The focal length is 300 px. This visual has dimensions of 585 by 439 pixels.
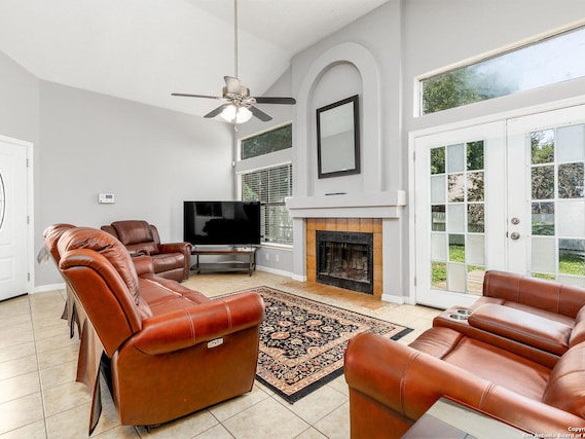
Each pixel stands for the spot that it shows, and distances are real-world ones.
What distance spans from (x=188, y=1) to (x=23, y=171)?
3247mm

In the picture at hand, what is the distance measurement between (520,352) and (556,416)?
81cm

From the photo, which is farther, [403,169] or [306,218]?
[306,218]

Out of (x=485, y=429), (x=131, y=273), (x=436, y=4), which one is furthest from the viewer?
(x=436, y=4)

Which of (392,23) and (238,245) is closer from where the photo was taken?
(392,23)

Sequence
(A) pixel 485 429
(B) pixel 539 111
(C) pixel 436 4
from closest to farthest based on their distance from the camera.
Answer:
(A) pixel 485 429 < (B) pixel 539 111 < (C) pixel 436 4

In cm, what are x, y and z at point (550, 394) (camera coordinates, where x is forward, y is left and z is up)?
(97, -81, -55)

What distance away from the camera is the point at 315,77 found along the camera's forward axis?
459 cm

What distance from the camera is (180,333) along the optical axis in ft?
4.70

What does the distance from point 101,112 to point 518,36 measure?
566 cm

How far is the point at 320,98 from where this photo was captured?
15.3ft

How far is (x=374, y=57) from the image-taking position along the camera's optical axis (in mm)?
3892

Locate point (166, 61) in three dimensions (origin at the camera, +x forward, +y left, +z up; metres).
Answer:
(4.57, 1.97, 2.46)

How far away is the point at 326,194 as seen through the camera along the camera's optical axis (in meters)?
4.53

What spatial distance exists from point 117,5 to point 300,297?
4.33 metres

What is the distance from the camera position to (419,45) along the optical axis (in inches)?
142

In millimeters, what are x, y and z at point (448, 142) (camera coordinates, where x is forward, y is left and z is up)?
(3402, -1747, 864)

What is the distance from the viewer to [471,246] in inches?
130

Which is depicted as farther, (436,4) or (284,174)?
(284,174)

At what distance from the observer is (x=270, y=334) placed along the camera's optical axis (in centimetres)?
272

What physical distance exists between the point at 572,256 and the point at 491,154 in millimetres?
1151

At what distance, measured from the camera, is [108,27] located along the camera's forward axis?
384 cm

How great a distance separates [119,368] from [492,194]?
3.49 m
